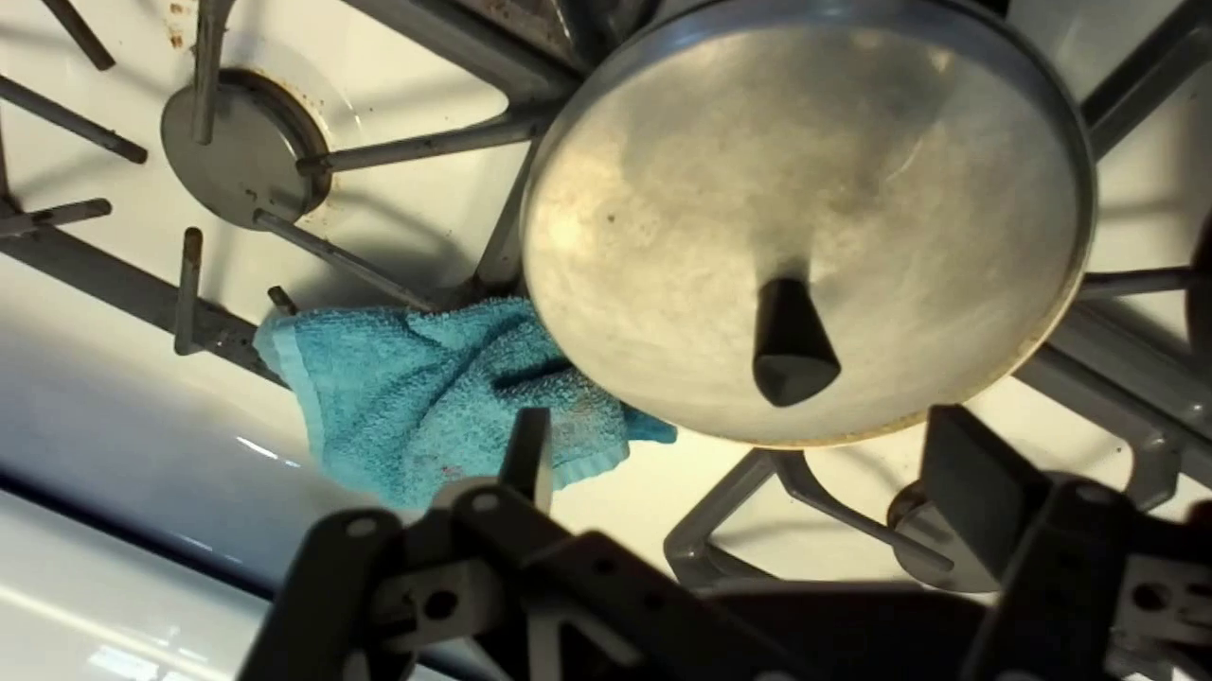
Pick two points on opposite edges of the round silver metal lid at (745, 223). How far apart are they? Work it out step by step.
Actual size ≈ 14.5 cm
Opposite edges: (523, 223), (1092, 223)
Size in pixels = 1092 − 523 = 569 px
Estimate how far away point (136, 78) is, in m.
0.306
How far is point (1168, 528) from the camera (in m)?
0.113
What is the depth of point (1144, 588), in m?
0.113
